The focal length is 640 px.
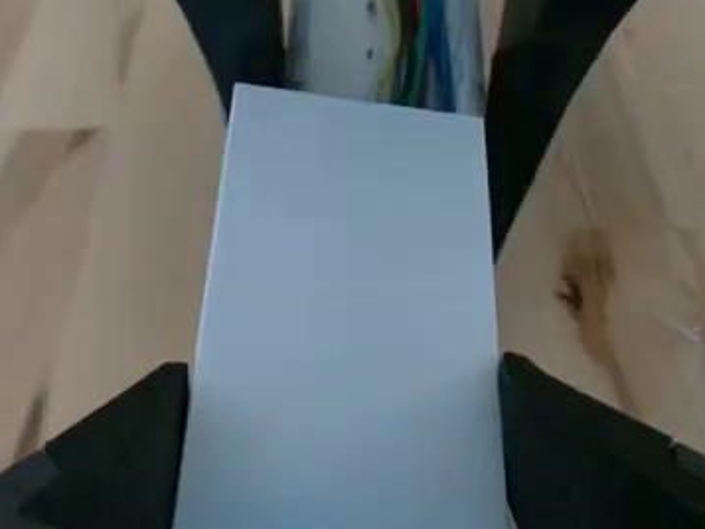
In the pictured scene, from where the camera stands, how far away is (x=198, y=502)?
0.09 m

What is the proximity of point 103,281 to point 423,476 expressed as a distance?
0.12 meters

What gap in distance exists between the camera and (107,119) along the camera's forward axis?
0.692ft

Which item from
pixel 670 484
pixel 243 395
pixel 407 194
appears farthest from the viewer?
pixel 407 194

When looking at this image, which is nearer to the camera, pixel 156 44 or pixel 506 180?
pixel 506 180

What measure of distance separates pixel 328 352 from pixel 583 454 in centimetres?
3.8

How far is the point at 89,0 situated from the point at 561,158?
0.19 m

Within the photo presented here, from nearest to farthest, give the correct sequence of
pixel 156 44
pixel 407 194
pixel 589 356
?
pixel 407 194
pixel 589 356
pixel 156 44

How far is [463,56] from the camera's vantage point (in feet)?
0.45

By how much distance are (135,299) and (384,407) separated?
0.325ft

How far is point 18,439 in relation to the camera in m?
0.15

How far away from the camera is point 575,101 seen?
219 mm

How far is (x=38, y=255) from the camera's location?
179 mm

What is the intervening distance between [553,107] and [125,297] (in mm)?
116

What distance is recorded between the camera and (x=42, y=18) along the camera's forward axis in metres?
0.24

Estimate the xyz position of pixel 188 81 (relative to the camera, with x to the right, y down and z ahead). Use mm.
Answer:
(-57, -63, 222)

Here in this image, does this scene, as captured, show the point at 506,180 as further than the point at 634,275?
No

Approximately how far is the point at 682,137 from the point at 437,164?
127 mm

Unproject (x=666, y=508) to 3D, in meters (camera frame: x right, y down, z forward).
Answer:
(0.031, 0.024, 0.066)

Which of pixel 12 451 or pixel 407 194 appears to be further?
pixel 12 451

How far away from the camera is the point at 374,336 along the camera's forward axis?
102 mm

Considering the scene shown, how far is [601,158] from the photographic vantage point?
205mm

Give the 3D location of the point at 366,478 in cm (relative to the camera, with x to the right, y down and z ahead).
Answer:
(0.2, 3.1, 9.2)
